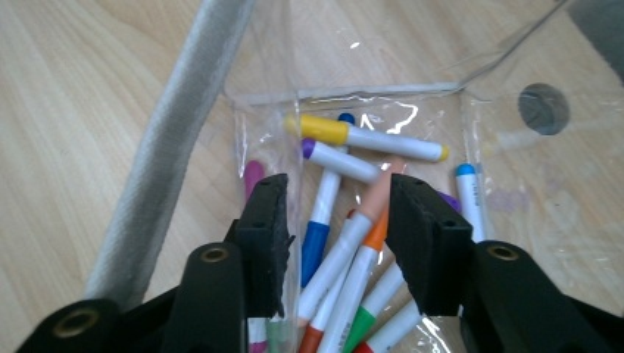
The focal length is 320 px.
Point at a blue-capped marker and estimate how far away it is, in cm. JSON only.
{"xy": [470, 193], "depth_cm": 24.7}
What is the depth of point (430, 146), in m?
0.25
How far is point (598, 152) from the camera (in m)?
0.28
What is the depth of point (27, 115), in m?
0.24
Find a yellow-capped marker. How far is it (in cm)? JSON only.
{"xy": [368, 140], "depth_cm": 23.6}
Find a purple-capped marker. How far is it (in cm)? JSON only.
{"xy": [342, 163], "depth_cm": 23.3}
